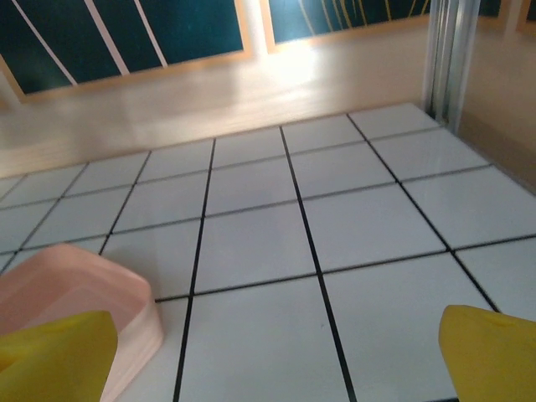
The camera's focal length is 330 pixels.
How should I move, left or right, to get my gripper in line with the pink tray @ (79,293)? Measured against the claw, the pink tray @ (79,293) lies left.
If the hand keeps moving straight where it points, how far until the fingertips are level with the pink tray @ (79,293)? Only counting the approach direction, the pink tray @ (79,293) is forward of the fingertip plane by 14.3 cm.
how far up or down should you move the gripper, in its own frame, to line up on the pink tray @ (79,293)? The gripper's vertical error to the pink tray @ (79,293), expressed in its own frame, is 11.6 cm down.
